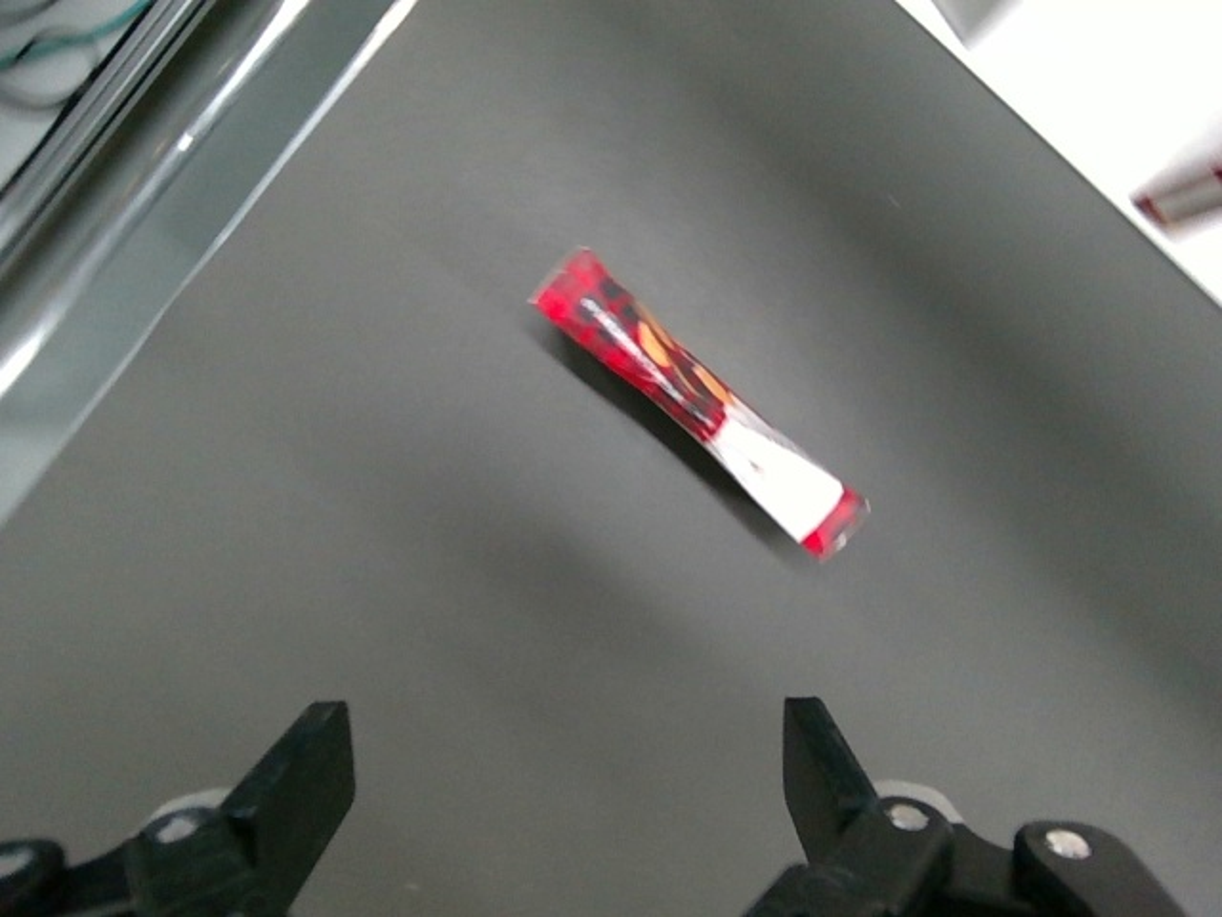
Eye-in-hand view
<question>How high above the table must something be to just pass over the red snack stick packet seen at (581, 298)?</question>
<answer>11.0cm</answer>
